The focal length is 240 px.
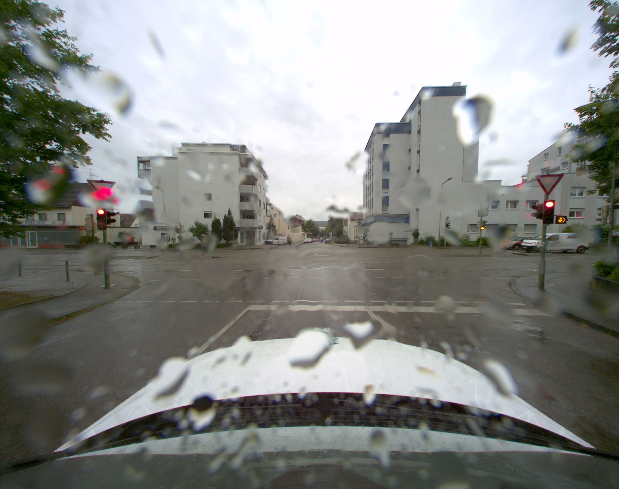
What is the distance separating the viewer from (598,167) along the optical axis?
37.5ft

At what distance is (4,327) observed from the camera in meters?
4.72

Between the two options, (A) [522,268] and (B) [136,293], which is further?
(A) [522,268]

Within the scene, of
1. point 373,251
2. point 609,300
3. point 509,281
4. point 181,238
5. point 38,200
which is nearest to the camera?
point 609,300

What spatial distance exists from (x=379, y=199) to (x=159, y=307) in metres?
37.2

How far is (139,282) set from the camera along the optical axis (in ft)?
39.3

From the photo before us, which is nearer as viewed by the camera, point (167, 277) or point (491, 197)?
point (167, 277)

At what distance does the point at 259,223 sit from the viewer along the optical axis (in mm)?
45003

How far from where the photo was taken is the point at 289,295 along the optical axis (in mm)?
7587

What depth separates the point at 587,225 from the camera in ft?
103

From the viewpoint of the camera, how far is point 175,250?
3195 cm

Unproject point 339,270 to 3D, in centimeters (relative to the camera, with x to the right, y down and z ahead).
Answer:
(180, 154, 1434)

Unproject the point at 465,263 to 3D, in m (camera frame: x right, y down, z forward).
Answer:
(10.95, 1.35, 16.50)

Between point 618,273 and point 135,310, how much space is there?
44.5ft

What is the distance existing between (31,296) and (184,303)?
5163 millimetres

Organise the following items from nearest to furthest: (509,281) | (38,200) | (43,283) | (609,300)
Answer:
(609,300) < (38,200) < (509,281) < (43,283)

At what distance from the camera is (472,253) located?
852 inches

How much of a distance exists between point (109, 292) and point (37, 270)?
13548mm

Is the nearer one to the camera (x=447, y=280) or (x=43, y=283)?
(x=447, y=280)

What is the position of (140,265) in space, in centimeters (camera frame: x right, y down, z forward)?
(-1275, 161, 1845)

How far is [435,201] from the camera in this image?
33.4m

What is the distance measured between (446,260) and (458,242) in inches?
600

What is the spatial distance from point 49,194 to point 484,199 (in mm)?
41940
